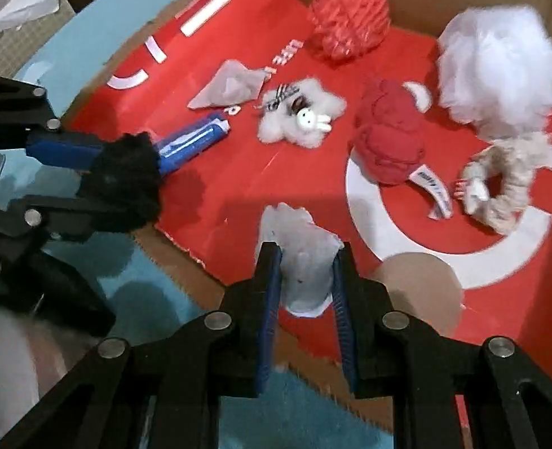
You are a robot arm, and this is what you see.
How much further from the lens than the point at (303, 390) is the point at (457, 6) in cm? 2.8
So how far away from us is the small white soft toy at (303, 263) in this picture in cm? 12.0
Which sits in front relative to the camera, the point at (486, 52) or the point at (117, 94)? point at (486, 52)
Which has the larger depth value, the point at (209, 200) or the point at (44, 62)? point at (44, 62)
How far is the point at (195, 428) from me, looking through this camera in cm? 5.1
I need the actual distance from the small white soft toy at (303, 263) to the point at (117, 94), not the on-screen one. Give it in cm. 22.7
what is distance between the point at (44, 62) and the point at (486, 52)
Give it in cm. 59.3
